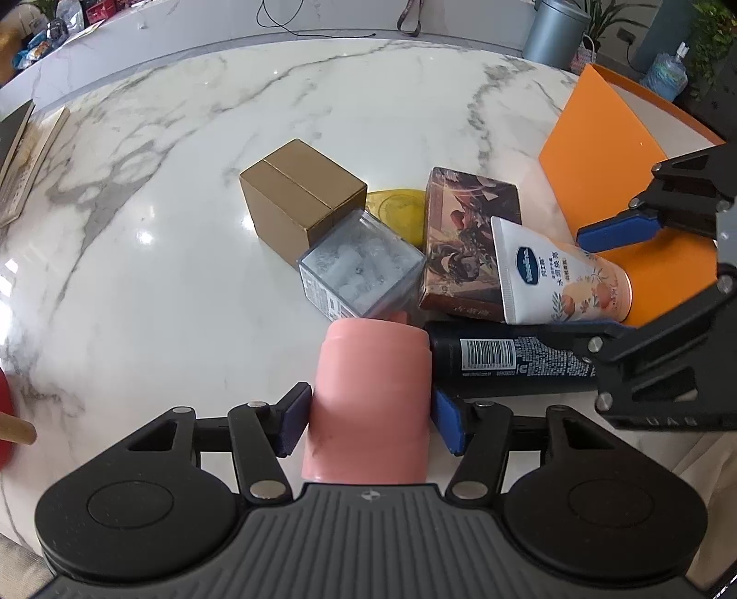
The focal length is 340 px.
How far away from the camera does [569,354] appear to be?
0.160 metres

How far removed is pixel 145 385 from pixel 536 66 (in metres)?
0.608

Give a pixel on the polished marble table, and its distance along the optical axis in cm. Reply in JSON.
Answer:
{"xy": [193, 258], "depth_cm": 20.9}

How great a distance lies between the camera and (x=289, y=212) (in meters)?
0.156

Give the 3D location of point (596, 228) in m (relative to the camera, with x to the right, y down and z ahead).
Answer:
(0.133, -0.047, 0.168)

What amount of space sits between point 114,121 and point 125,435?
35.2cm

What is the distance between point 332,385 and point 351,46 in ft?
1.391

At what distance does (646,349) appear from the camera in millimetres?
97

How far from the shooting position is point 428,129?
277 millimetres

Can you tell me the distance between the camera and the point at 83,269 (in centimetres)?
19.9

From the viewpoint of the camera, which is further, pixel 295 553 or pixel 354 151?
pixel 354 151

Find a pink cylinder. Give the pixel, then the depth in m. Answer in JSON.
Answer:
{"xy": [370, 391], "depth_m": 0.120}

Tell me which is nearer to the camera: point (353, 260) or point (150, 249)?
point (353, 260)

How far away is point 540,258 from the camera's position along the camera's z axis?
0.166 metres

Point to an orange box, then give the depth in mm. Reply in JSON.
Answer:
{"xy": [599, 152], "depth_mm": 191}

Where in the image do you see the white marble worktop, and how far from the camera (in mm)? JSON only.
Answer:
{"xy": [193, 286], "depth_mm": 201}

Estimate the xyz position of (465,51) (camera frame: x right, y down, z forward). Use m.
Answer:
(0.134, -0.358, 0.368)

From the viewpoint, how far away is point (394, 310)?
166mm

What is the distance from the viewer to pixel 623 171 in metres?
0.170

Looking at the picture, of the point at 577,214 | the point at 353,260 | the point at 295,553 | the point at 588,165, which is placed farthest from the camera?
the point at 577,214

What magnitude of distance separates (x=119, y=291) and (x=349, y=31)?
1.552 meters
